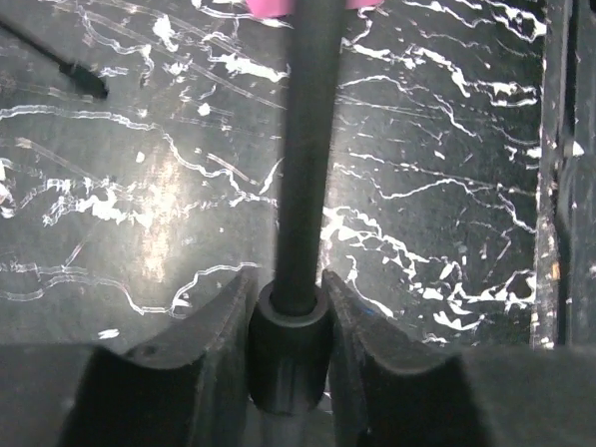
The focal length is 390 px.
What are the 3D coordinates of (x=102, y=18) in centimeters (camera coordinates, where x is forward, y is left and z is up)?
(23.2, 11.7, 12.3)

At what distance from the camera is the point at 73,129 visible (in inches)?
8.75

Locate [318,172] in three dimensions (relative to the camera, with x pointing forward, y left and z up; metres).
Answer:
(0.093, -0.005, 0.012)

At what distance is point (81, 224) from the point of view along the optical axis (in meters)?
0.218

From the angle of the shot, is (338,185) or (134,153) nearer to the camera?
(134,153)

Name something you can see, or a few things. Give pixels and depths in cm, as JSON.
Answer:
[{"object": "black pole", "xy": [306, 139], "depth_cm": 8.9}]

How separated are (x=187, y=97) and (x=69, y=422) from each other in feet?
0.775

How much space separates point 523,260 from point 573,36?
0.201 meters

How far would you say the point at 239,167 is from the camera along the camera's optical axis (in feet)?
0.803

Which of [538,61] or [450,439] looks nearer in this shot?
[450,439]

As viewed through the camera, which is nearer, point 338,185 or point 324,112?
point 324,112

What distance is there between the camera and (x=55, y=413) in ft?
0.099

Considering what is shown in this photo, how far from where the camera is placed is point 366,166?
268 millimetres

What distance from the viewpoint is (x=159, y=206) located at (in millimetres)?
230

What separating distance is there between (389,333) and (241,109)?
0.649ft

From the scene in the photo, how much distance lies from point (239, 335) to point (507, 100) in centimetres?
30.3

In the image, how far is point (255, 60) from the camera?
25.4 cm

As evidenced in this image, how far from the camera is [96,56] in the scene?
0.229m
